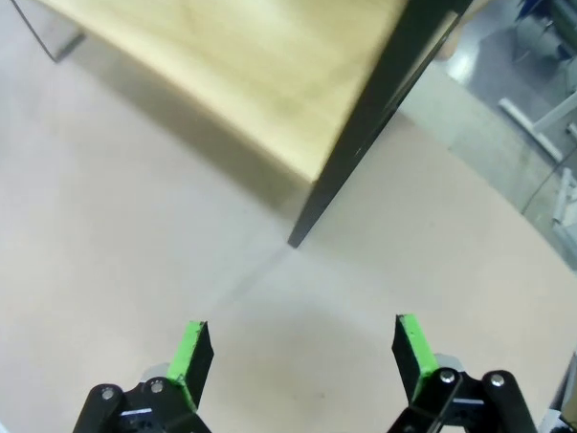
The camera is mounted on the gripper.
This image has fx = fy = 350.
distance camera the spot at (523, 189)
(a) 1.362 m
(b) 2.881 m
a

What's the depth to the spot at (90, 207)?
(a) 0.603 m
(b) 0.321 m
b

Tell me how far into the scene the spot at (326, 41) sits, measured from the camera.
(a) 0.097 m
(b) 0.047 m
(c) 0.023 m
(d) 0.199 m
d

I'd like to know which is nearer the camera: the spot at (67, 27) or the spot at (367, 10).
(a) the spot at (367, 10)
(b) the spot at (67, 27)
a

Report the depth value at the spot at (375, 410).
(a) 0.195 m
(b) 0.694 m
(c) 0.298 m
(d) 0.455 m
c

